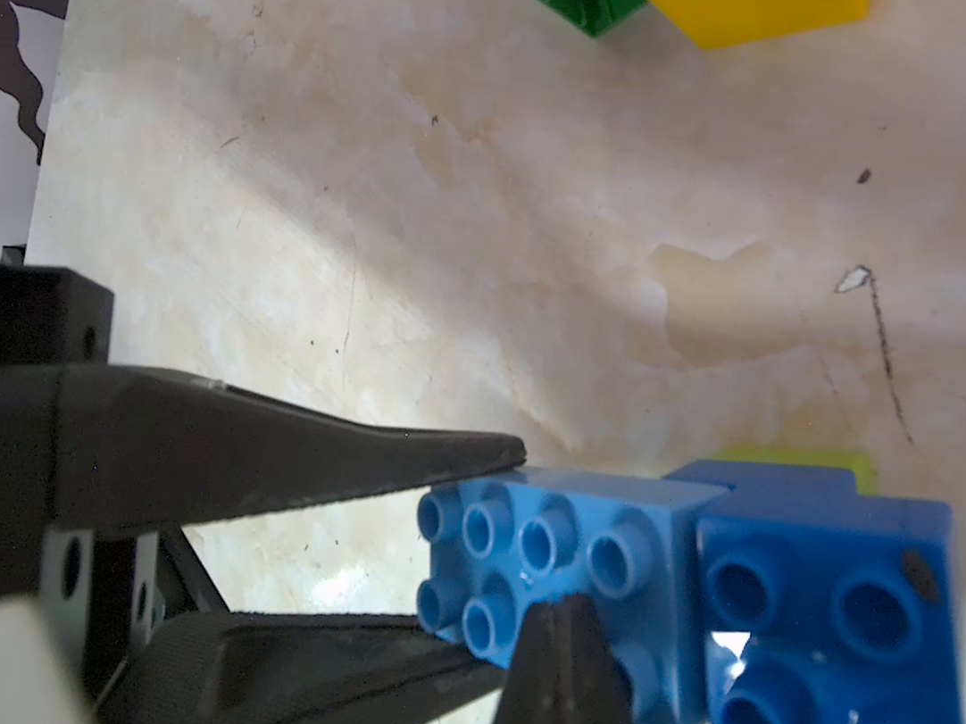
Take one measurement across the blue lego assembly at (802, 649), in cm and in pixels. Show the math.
Real size ≈ 3.1 cm
Edge pixels: (704, 656), (956, 639)
Size in the image = √((956 − 704)² + (656 − 639)²) = 253 px
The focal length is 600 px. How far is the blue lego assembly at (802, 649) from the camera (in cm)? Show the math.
Depth = focal length × real size / size in the image = 600 × 3.1 / 253 = 7.4 cm
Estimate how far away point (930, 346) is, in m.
0.12
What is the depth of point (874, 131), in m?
0.13
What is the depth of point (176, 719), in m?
0.09
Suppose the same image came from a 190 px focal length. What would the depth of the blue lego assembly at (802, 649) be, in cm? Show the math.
Depth = focal length × real size / size in the image = 190 × 3.1 / 253 = 2.3 cm
